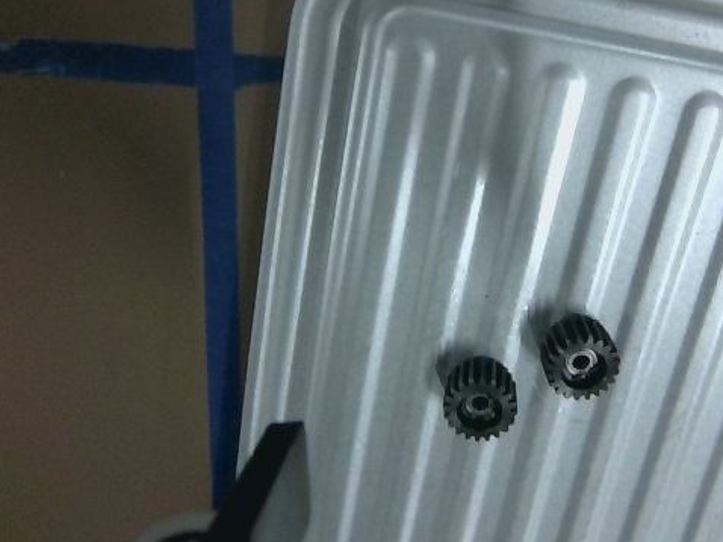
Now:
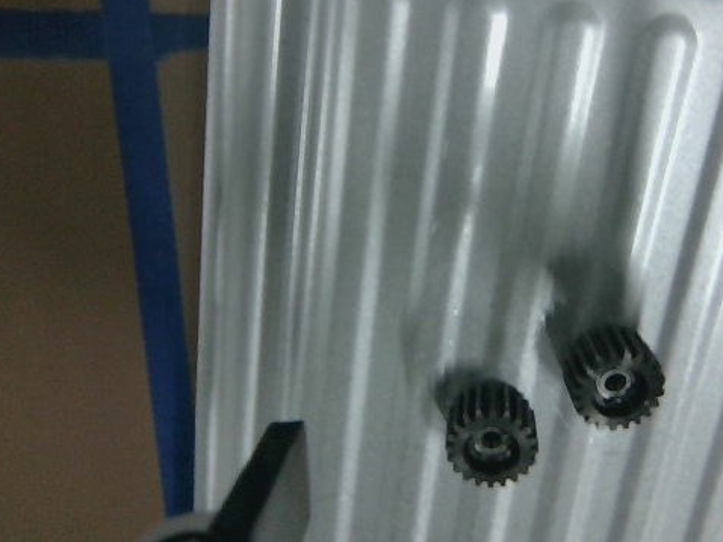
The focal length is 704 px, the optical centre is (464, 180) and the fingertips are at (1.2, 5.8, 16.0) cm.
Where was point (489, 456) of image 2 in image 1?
[477, 416]
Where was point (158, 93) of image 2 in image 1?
[234, 114]
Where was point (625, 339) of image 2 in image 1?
[590, 328]
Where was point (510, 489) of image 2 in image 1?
[493, 445]
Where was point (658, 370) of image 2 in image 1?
[615, 353]
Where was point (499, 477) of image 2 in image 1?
[485, 433]
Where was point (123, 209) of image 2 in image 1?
[199, 203]
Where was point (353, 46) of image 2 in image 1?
[389, 88]
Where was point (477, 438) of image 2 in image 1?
[468, 401]
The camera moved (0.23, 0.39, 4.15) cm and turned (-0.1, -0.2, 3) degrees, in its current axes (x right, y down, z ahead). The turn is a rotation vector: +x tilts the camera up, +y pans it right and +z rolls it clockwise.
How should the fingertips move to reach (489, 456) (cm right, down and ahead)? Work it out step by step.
Same point in image 1: (477, 416)
Lens distortion: small
Corrected for the turn = (477, 416) rotated by (0.1, 0.2, -3) degrees = (492, 414)
Shift in y = 414 - 456 = -42 px
Pixels from centre = 414 - 180 = 234 px
Depth = (focal length * move down - pixels from centre * move ahead) / shift = (704 * 0.39 - 234 * 4.15) / (-42) = (274.56 - 971.1) / (-42) = -696.54 / (-42) = 16.6 cm
Right of the camera = (x - centre x) * depth / focal length = (489 - 464) * 16.6 / 704 = 0.6 cm
Down from the camera = (y - centre y) * depth / focal length = (456 - 180) * 16.6 / 704 = 6.5 cm
From the fingertips = (right, down, depth) - fingertips = (0.6, 6.5, 16.6) - (1.2, 5.8, 16.0) = (-0.6, 0.7, 0.6) cm
Is that point where the fingertips would close? yes
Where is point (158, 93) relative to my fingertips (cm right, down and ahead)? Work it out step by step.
Same point in image 1: (234, 114)
Lens distortion: small
Corrected for the turn = (234, 114) rotated by (0.1, 0.2, -3) degrees = (234, 125)
Shift in x = 234 - 158 = 76 px
Pixels from centre = 234 - 464 = -230 px
Depth = (focal length * move right - pixels from centre * move ahead) / shift = (704 * 0.23 - (-230) * 4.15) / 76 = (161.92 - (-954.5)) / 76 = 1116.42 / 76 = 14.7 cm
Right of the camera = (x - centre x) * depth / focal length = (158 - 464) * 14.7 / 704 = -6.4 cm
Down from the camera = (y - centre y) * depth / focal length = (93 - 180) * 14.7 / 704 = -1.8 cm
From the fingertips = (right, down, depth) - fingertips = (-6.4, -1.8, 14.7) - (1.2, 5.8, 16.0) = (-7.6, -7.6, -1.3) cm
Is that point where the fingertips would close? no
